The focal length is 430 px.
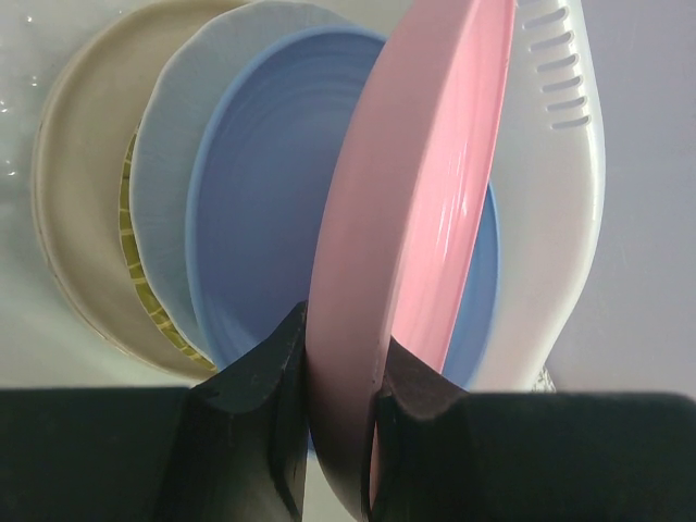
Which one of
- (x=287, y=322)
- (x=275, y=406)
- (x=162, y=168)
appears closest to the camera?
(x=275, y=406)

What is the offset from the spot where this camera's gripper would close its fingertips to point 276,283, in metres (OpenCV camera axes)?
(-0.023, -0.011, 0.019)

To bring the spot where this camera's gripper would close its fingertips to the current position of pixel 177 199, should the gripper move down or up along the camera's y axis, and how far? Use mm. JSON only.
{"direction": "up", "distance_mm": 42}

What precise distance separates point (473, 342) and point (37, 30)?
0.858ft

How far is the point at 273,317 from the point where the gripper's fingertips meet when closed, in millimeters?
31

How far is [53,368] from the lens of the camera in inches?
8.18

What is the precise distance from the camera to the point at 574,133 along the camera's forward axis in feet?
0.766

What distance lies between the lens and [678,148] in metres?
0.296

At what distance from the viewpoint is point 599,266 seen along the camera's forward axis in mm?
421

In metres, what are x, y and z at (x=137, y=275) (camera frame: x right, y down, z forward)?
(-0.085, 0.004, 0.178)

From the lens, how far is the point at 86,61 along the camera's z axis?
0.594 feet

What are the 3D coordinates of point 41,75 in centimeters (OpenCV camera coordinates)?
(-13.5, -8.6, 19.1)

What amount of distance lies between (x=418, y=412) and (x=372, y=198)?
0.042 meters

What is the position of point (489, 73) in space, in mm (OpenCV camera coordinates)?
(69, -88, 194)

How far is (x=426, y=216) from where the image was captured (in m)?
0.222

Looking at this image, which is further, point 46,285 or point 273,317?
point 46,285

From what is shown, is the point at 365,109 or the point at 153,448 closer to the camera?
the point at 153,448

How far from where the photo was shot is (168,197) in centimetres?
15.5

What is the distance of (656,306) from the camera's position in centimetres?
41.8

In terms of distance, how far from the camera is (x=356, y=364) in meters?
0.089

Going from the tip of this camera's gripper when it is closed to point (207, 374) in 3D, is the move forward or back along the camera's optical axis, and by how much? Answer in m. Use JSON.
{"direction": "forward", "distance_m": 0.074}

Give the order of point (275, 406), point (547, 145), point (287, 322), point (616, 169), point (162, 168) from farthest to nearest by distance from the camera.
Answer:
point (616, 169) > point (547, 145) > point (162, 168) > point (287, 322) > point (275, 406)

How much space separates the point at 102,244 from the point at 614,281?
0.448 m

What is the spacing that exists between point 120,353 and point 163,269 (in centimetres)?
9.8

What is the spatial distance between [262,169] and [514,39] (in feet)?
0.508

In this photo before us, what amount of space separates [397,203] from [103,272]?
16.6 cm
